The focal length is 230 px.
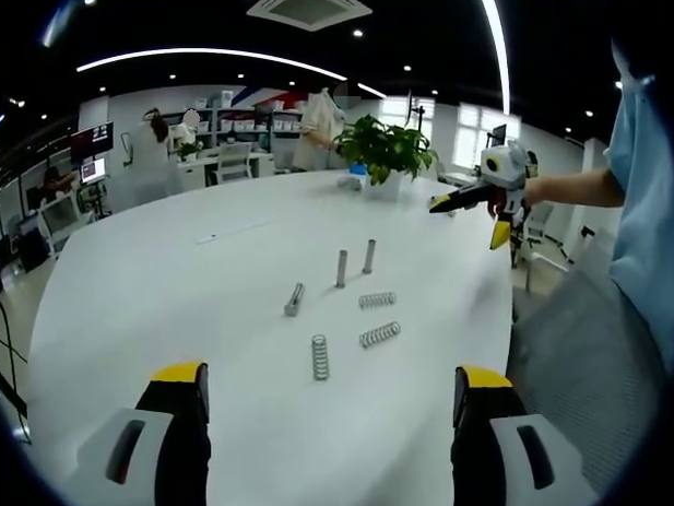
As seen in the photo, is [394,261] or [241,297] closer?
[241,297]

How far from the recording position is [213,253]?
40.3 centimetres

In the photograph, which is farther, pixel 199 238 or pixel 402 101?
pixel 402 101

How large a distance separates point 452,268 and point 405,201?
53.6cm

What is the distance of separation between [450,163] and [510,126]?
1.808 m

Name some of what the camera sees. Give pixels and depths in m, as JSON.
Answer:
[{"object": "potted plant", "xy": [385, 149], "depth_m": 0.760}, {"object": "pins", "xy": [342, 267], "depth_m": 0.329}]

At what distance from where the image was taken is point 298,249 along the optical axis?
44.4 cm

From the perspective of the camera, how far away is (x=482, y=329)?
27.3 cm

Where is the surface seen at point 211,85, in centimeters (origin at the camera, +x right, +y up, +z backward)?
(-304.1, 412.4, -391.3)

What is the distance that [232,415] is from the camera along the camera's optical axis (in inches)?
5.93

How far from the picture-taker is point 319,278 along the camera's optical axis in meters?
0.363

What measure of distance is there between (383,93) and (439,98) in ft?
4.642

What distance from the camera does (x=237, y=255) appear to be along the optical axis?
406 mm

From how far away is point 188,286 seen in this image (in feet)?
0.993

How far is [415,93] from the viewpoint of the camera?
4.420 meters

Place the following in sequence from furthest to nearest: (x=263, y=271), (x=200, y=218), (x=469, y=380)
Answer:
(x=200, y=218), (x=263, y=271), (x=469, y=380)

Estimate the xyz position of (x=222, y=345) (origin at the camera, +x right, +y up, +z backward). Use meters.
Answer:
(-0.129, -0.103, -0.221)

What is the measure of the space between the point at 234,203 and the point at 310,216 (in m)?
0.286
